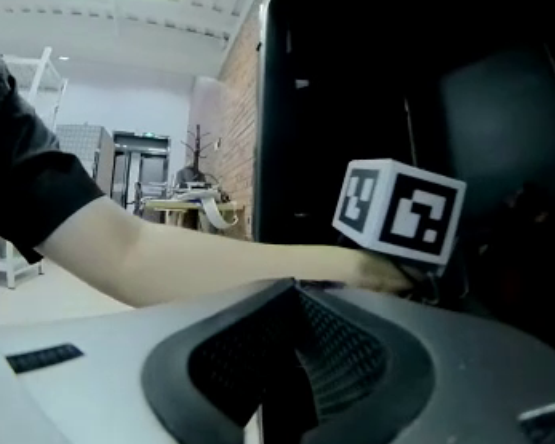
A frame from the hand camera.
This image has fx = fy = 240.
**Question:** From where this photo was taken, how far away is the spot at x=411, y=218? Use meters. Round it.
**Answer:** roughly 0.15 meters

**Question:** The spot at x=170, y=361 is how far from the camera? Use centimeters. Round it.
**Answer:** roughly 6 centimeters

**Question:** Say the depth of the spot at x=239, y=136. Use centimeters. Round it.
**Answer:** roughly 174 centimeters

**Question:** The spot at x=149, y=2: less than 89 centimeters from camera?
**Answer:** no

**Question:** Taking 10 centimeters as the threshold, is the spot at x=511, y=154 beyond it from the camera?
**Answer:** yes

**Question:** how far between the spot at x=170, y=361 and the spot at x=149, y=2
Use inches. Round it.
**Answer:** roughly 120 inches

